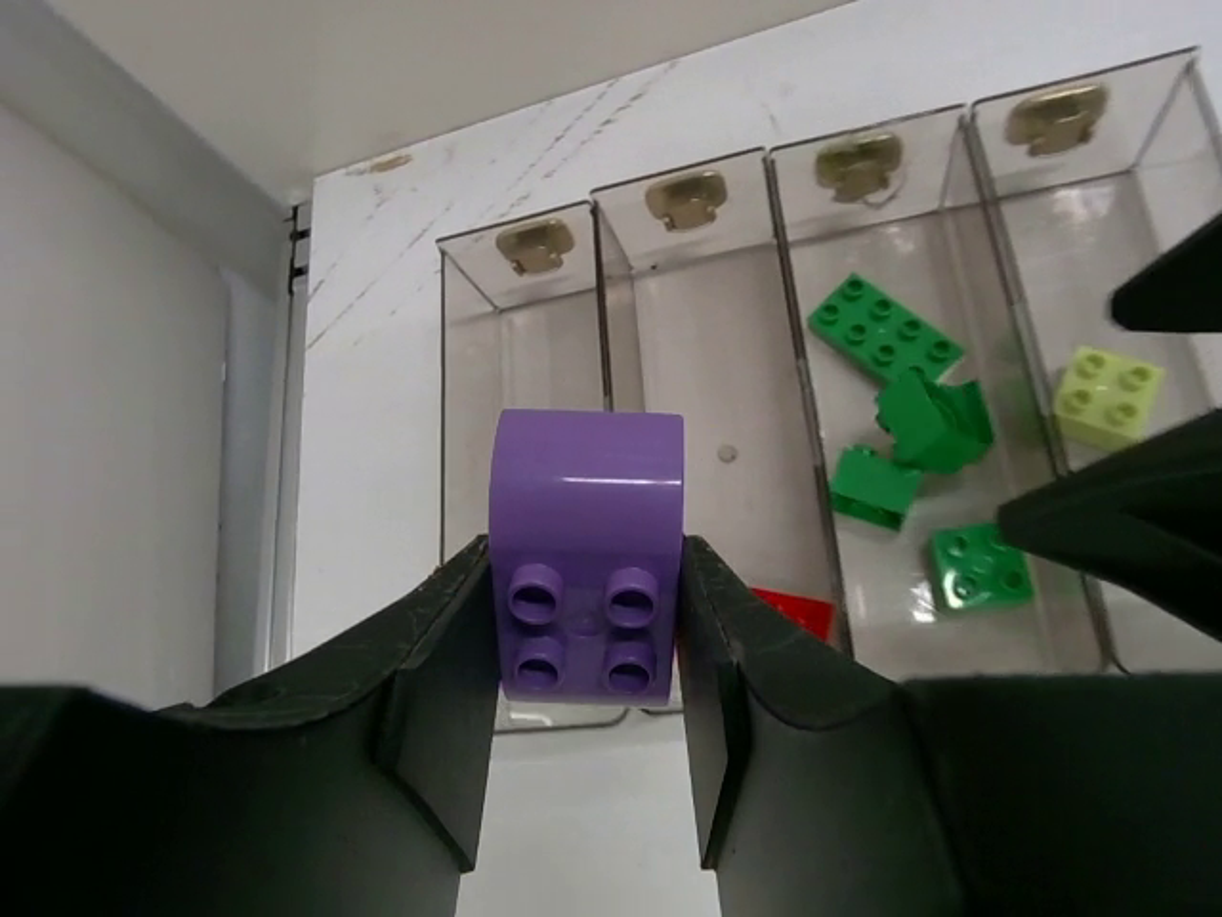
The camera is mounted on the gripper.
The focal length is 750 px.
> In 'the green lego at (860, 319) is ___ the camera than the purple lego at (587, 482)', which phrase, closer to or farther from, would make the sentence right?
Farther from.
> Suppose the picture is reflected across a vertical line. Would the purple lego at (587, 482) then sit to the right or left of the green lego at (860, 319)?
Right.
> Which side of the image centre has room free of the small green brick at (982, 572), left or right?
Left.
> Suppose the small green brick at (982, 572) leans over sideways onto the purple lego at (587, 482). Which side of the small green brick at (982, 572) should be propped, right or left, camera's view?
Left.
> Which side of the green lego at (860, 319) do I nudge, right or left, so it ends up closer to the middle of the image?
Right.
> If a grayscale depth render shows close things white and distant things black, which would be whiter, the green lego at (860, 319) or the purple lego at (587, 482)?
The purple lego.
